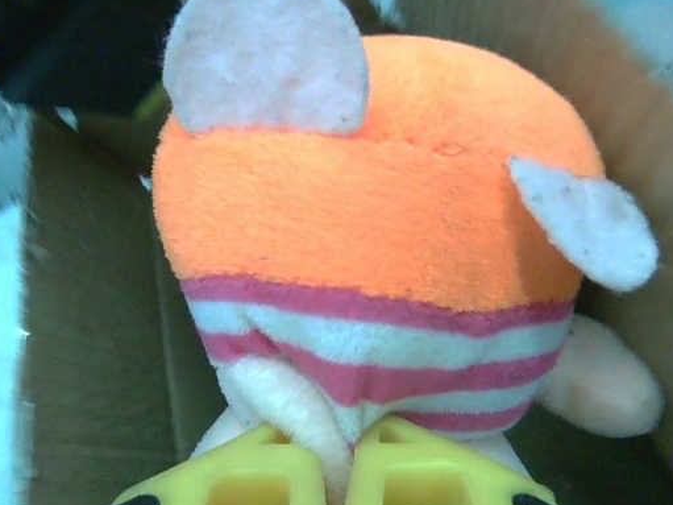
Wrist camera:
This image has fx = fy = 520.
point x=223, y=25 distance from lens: 71 millimeters
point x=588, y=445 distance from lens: 161 millimeters
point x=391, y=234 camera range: 75 millimeters
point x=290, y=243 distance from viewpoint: 74 millimeters
